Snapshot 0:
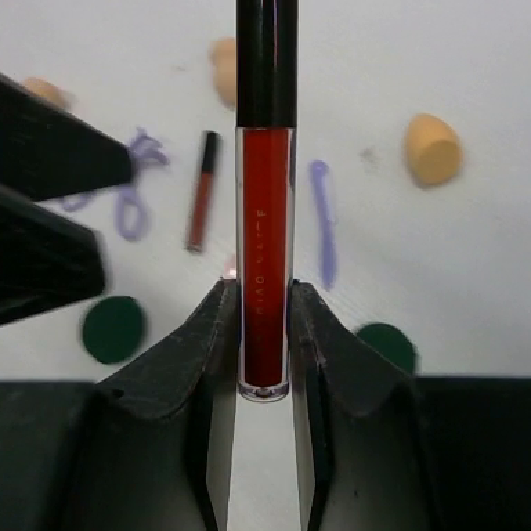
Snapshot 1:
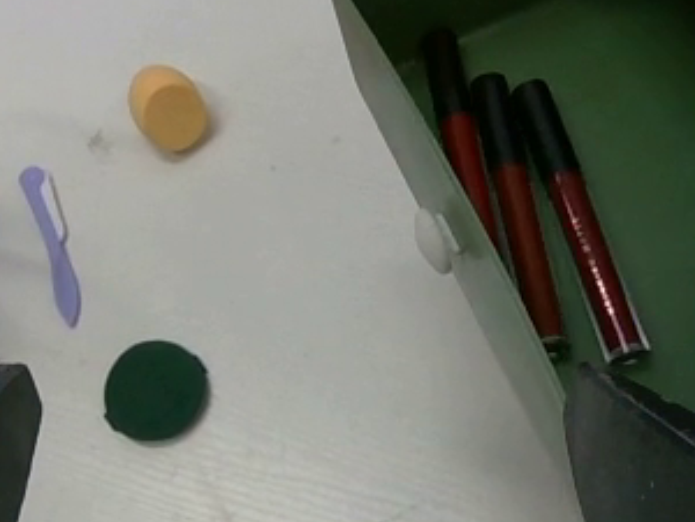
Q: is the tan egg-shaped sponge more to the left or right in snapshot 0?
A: right
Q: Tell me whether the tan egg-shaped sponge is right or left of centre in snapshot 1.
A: left
